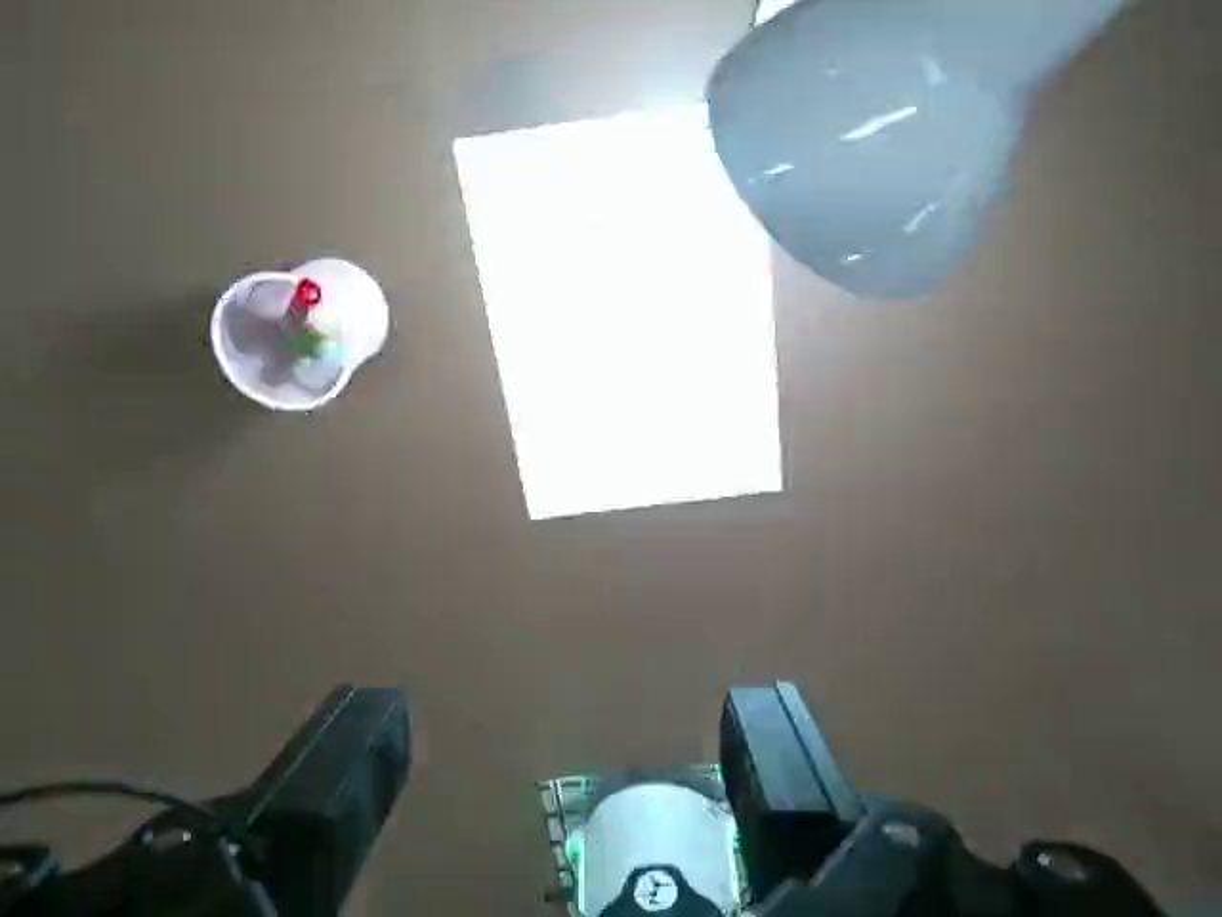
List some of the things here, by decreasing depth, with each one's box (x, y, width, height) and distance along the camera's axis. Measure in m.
white paper sheet: [454, 105, 327, 413]; 0.544 m
white cup: [210, 258, 180, 153]; 0.492 m
red marker: [288, 279, 35, 42]; 0.428 m
gray desk lamp: [708, 0, 419, 298]; 0.223 m

